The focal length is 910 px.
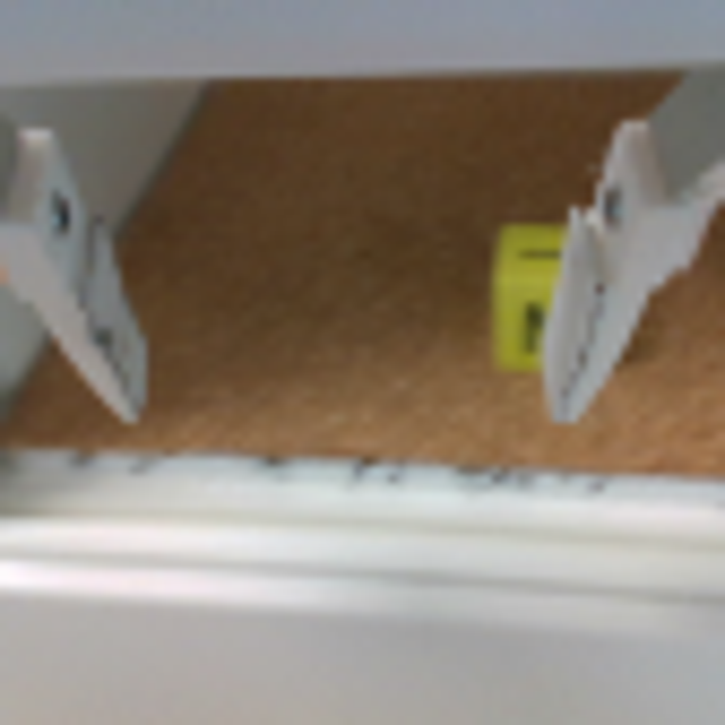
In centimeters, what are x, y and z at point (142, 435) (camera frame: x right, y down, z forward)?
(-7.0, 2.2, 27.8)

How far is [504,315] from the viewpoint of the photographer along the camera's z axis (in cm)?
28.0

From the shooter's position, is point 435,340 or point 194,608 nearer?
point 194,608

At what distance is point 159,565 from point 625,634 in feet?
0.421

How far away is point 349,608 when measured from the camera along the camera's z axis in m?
0.247

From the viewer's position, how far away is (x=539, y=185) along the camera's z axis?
0.385 meters

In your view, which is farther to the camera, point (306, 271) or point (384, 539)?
point (306, 271)

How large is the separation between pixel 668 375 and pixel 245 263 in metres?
0.161

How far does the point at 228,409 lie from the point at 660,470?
0.130m

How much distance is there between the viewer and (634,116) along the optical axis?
0.431m

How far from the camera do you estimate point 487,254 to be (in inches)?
13.60

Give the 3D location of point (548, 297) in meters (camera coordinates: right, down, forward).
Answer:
(0.053, -0.020, 0.275)

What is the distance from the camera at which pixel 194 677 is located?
260mm

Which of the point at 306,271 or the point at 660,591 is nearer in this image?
the point at 660,591

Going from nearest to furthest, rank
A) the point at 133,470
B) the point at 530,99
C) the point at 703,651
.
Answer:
the point at 703,651, the point at 133,470, the point at 530,99

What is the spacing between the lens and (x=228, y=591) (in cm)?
25.2

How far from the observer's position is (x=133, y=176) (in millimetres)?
392

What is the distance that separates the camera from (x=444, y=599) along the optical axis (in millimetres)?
244

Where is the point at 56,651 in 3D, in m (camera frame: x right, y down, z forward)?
(-0.090, 0.082, 0.261)

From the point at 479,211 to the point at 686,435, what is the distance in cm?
14.4

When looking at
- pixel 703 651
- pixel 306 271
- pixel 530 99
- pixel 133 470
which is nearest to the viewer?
pixel 703 651

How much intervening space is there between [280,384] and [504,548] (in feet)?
0.293

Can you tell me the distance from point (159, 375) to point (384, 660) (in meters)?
0.118
